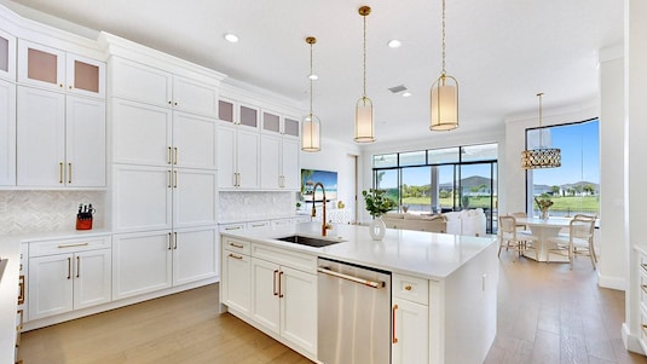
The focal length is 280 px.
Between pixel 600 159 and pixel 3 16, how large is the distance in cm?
680

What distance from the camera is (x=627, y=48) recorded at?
89.4 inches

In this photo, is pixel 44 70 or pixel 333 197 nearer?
pixel 44 70

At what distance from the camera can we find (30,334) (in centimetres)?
273

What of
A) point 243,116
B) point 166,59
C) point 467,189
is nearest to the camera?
point 166,59

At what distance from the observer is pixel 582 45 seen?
3.27 m

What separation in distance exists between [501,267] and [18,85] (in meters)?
6.54

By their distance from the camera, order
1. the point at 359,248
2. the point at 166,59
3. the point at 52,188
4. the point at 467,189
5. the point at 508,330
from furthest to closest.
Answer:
the point at 467,189
the point at 166,59
the point at 52,188
the point at 508,330
the point at 359,248

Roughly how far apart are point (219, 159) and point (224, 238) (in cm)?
170

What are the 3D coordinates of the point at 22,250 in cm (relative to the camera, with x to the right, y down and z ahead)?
(-268, 62, 270)

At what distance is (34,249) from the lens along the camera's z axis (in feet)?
9.14

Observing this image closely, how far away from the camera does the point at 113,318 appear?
9.94 ft

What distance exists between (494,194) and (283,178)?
5.94 m

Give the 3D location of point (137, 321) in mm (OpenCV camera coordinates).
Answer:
(-1866, 1409, 2960)

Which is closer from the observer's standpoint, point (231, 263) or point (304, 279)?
point (304, 279)

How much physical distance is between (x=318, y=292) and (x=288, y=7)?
2.57 meters

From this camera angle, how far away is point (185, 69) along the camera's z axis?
149 inches

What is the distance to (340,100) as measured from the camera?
5.51m

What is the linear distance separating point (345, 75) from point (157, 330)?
153 inches

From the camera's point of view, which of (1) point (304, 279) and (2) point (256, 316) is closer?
(1) point (304, 279)

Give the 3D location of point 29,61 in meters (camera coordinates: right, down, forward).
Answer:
(-2.82, -1.16, 2.96)

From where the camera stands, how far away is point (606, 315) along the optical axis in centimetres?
276

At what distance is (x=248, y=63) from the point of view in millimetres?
4039
